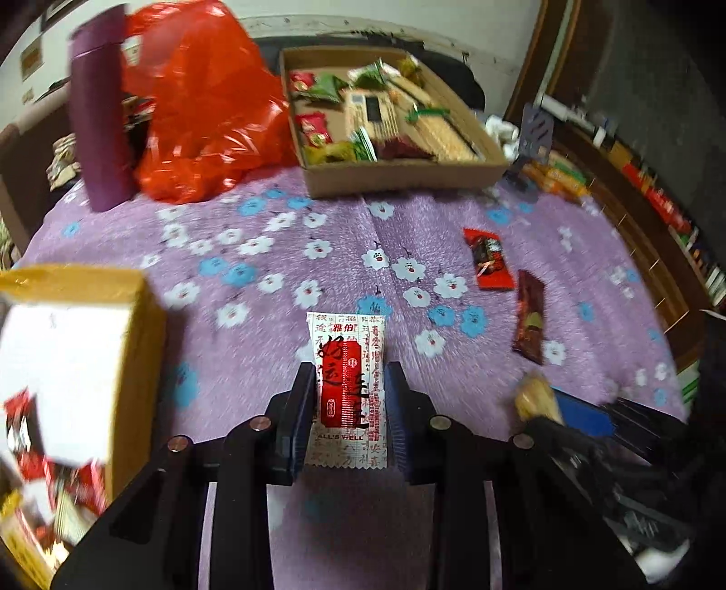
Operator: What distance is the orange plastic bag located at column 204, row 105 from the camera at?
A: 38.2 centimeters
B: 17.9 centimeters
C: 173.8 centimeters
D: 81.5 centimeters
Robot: B
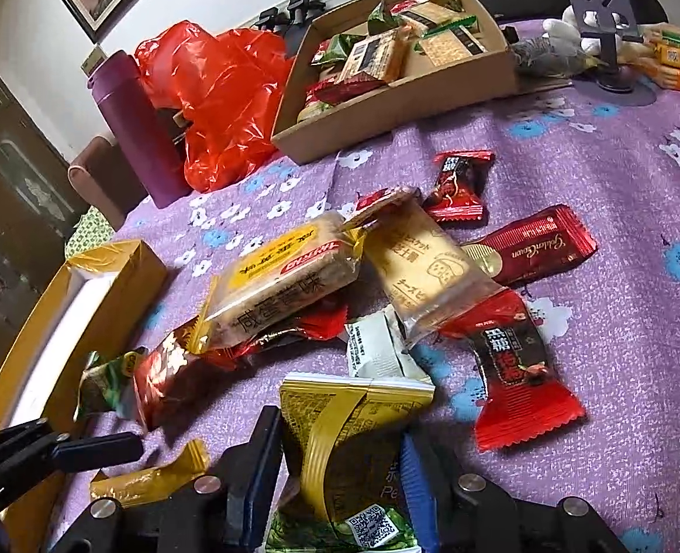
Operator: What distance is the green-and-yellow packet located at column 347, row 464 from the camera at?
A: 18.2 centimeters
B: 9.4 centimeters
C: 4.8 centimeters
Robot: B
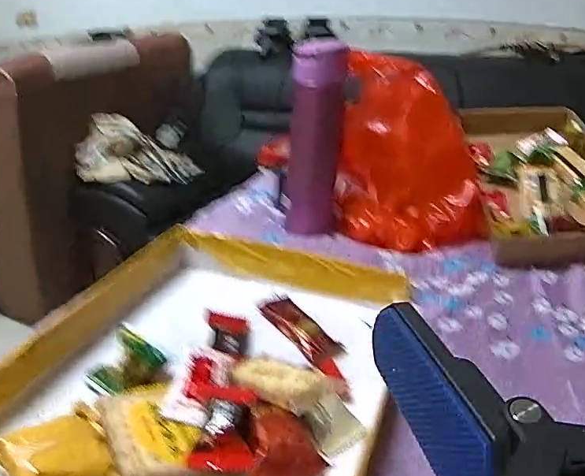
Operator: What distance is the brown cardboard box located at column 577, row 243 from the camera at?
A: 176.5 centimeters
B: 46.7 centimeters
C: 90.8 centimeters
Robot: B
